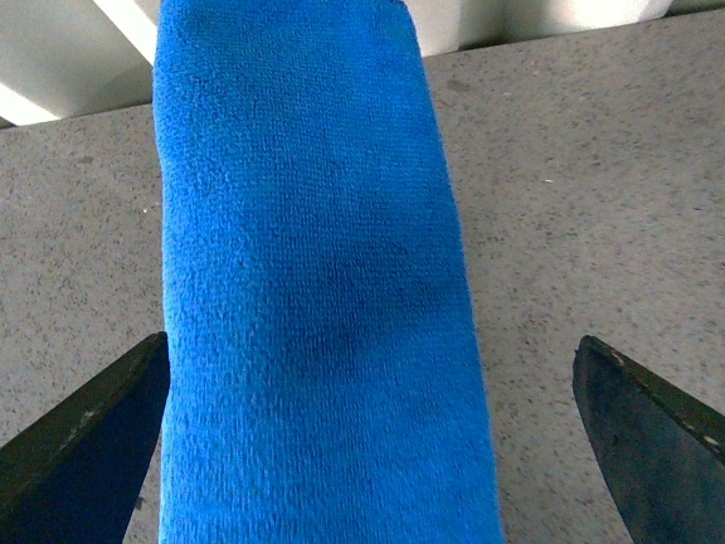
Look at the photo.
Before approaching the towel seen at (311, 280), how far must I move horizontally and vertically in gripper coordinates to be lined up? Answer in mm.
left by 12, then down by 20
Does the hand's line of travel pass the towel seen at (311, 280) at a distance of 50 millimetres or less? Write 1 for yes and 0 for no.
1
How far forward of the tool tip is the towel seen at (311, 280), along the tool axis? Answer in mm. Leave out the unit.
58
